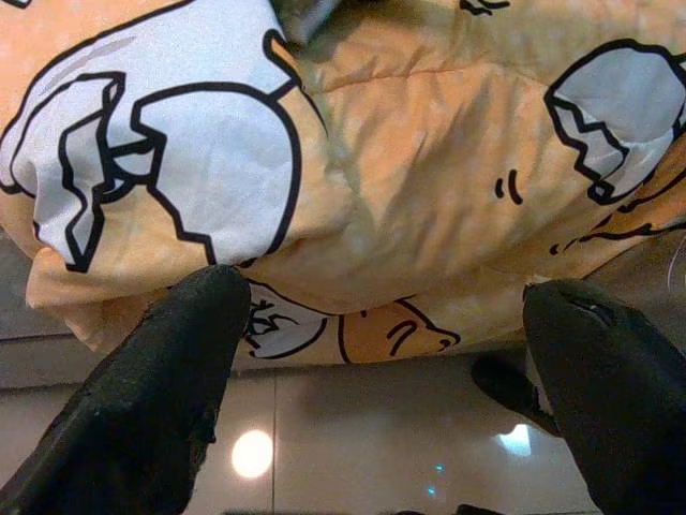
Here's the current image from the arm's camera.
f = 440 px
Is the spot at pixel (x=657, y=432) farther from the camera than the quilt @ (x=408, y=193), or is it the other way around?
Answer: The quilt @ (x=408, y=193).
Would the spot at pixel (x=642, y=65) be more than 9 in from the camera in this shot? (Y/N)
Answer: Y.
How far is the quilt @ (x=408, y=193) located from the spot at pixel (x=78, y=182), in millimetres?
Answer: Roughly 200 mm.
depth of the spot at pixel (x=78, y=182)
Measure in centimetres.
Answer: Roughly 24.5 cm.
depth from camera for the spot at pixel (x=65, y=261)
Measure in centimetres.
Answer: Roughly 25.6 cm.
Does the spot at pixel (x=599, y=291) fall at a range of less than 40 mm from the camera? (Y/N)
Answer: N.
